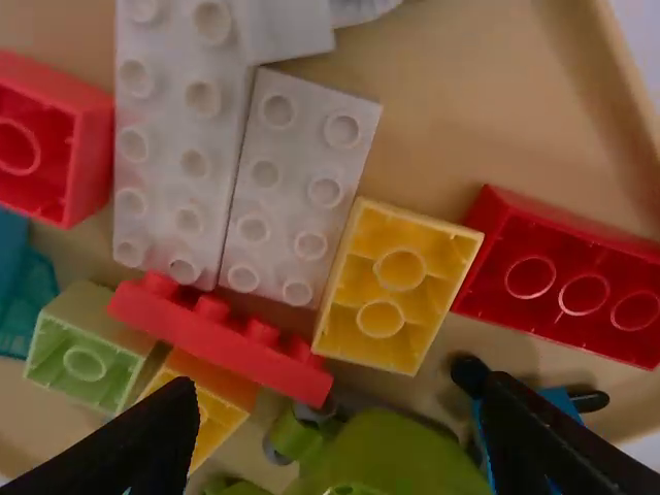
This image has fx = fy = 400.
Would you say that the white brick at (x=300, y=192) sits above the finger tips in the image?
Yes.
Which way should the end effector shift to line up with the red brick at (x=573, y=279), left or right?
Right.
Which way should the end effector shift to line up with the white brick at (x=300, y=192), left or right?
Left.
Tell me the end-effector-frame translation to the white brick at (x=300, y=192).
Left by 1.1 cm, up by 4.0 cm, forward by 3.3 cm.
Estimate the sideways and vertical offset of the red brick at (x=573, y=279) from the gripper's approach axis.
Right by 6.1 cm, up by 2.0 cm.
